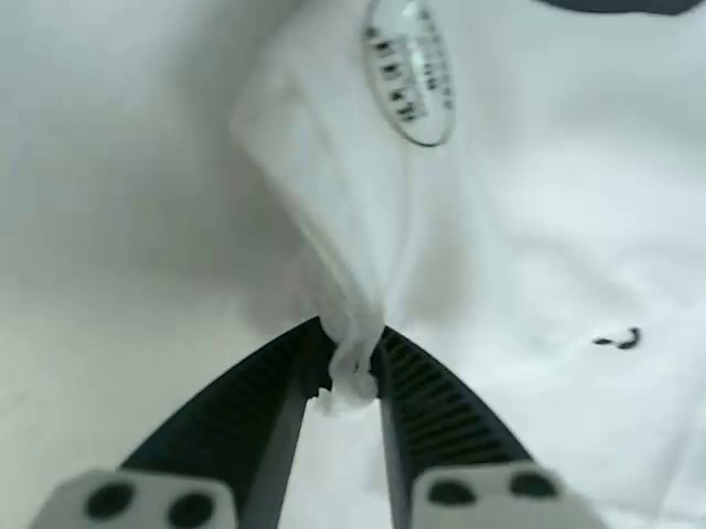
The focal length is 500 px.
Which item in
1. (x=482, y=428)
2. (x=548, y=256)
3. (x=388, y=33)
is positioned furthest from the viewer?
(x=548, y=256)

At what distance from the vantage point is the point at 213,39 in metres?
0.137

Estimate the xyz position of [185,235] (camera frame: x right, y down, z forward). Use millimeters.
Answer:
(-47, -7, 147)

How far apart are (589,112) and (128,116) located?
0.452 ft

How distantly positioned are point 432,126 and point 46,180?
4.34 inches

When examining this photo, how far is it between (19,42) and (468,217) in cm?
13.6

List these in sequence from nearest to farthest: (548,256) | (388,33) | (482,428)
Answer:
(482,428) → (388,33) → (548,256)

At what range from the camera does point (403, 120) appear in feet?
0.474

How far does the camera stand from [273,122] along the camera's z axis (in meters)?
0.134

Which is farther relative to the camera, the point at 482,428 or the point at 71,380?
the point at 71,380

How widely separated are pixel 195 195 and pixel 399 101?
6.4cm

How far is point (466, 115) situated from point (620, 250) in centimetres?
7.3

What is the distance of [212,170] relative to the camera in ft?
0.474

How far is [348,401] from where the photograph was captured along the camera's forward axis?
0.146 metres

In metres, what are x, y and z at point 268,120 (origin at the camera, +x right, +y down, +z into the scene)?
(-0.021, -0.037, 0.134)

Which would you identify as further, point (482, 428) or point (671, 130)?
point (671, 130)

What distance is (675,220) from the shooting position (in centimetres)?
16.8

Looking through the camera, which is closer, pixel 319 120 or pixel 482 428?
pixel 482 428

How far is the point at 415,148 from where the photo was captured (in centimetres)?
14.9

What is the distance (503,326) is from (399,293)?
40 mm

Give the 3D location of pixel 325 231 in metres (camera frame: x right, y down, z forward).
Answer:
(-0.006, -0.007, 0.141)

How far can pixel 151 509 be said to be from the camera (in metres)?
0.077

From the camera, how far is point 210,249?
149mm
